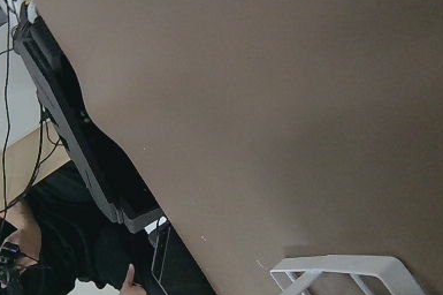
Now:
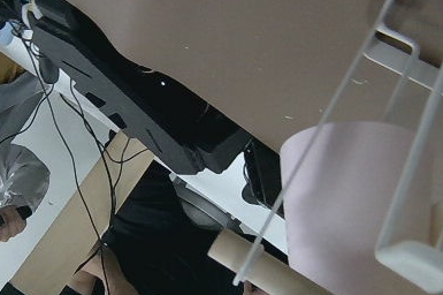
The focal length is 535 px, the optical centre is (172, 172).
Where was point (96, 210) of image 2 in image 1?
[13, 177]
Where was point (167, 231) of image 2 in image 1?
[78, 202]
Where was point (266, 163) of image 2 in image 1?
[175, 252]
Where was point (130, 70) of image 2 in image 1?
[90, 127]
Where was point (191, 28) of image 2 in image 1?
[154, 144]
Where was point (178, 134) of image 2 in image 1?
[112, 193]
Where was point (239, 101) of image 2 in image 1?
[172, 205]
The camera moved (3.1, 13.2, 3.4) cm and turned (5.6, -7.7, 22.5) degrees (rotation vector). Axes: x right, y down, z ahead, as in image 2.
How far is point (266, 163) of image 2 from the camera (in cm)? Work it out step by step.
In image 1: (175, 252)
Lens distortion: small
Corrected for the turn = (175, 252) rotated by (-5.6, 7.7, -22.5) degrees = (288, 285)
Disparity in y = 285 - 163 = 122 px
Pixels from centre = 285 - 172 = 113 px
Depth = (focal length · move down - pixels from centre · move ahead) / disparity = (535 · 13.2 - 113 · 3.4) / 122 = (7062 - 384.2) / 122 = 6677.8 / 122 = 54.7 cm
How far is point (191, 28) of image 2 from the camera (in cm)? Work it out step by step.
In image 1: (154, 144)
Lens distortion: small
Corrected for the turn = (154, 144) rotated by (-5.6, 7.7, -22.5) degrees = (225, 190)
Disparity in y = 190 - 28 = 162 px
Pixels from centre = 190 - 172 = 18 px
Depth = (focal length · move down - pixels from centre · move ahead) / disparity = (535 · 13.2 - 18 · 3.4) / 162 = (7062 - 61.2) / 162 = 7000.8 / 162 = 43.2 cm
